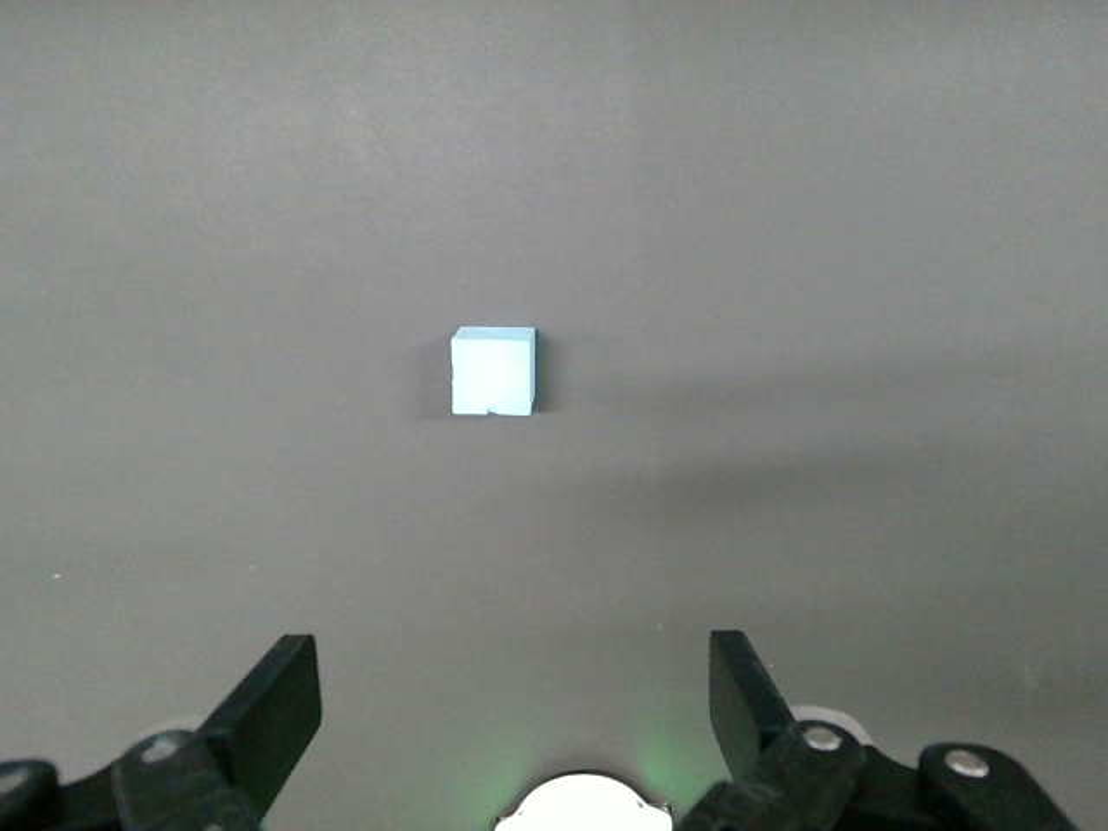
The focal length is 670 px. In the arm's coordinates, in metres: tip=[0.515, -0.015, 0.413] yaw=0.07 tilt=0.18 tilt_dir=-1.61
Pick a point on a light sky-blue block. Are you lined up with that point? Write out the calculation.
Light sky-blue block: at (490, 355)
Going straight down, the gripper lands at: (555, 367)
Gap right in the picture ≈ -0.049 m
Gap up in the picture ≈ 0.018 m
Picture right, in the arm's axes = (cos(yaw), sin(yaw)) = (cos(0.07), sin(0.07)) = (0.998, 0.070)
Picture up, in the arm's axes = (-sin(yaw), cos(yaw)) = (-0.070, 0.998)
Move = gap right × picture right + gap up × picture up = -0.049 × (0.998, 0.070) + 0.018 × (-0.070, 0.998) = (-0.050, 0.015) m
Goal = tip + move = (0.515, -0.015) + (-0.050, 0.015) = (0.465, 0.000) m
Length of the move = √((-0.050)² + 0.015²) = 0.052 m
Lined up (within 0.02 m)? 0.052 ≥ 0.02, so no
